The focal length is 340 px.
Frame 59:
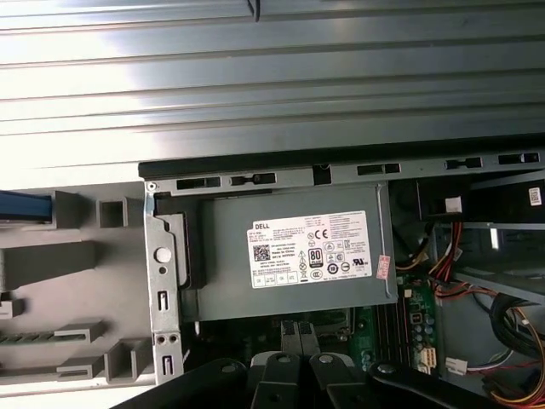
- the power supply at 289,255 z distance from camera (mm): 217
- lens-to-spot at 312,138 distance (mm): 379
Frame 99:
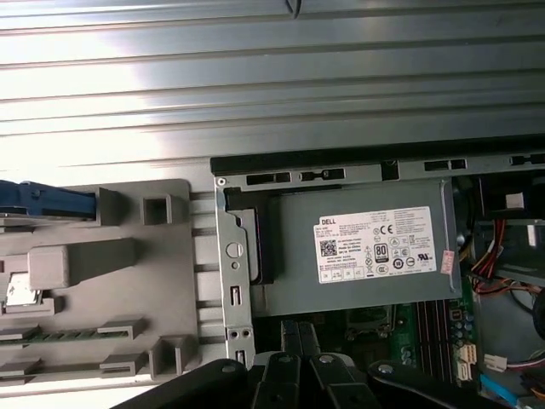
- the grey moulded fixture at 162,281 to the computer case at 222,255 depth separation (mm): 164
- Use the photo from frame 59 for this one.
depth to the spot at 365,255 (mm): 218
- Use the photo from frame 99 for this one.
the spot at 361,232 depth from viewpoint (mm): 219
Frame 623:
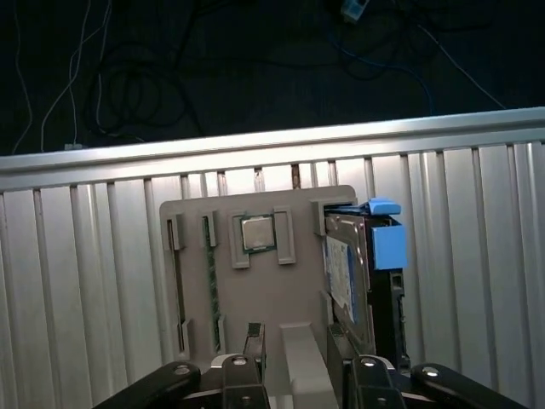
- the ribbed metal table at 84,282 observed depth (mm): 361
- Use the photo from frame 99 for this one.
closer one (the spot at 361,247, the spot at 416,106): spot at 361,247
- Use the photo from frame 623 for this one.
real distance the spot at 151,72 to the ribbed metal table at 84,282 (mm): 1015
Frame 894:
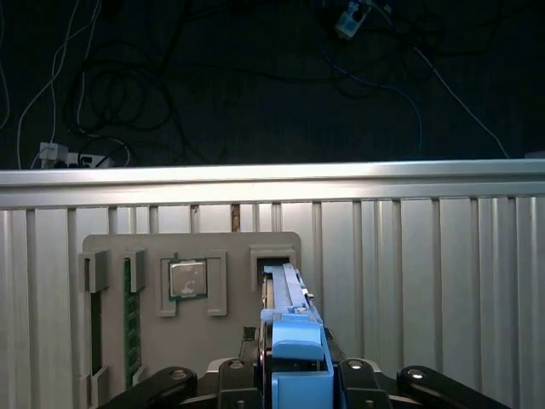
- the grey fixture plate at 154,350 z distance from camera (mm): 319
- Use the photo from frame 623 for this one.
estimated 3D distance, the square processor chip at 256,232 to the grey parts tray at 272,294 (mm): 69
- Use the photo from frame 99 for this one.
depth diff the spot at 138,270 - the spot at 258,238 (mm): 159
